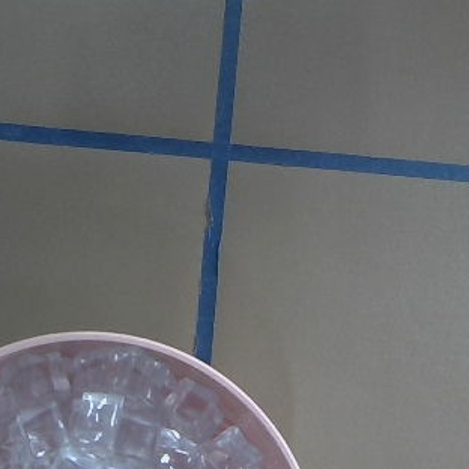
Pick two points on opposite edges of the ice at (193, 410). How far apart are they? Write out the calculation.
Real size ~ 3.0 cm
Opposite edges: (169, 394), (218, 426)
Size in the image = sqrt((218 - 169)**2 + (426 - 394)**2) = 59 px
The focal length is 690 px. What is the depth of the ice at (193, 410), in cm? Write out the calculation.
Distance = focal length * real size / size in the image = 690 * 3.0 / 59 = 35.1 cm
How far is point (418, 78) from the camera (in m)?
0.420
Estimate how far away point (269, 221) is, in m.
0.405
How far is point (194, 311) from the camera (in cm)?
39.7
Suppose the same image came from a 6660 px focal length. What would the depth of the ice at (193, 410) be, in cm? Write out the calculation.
Distance = focal length * real size / size in the image = 6660 * 3.0 / 59 = 338.6 cm
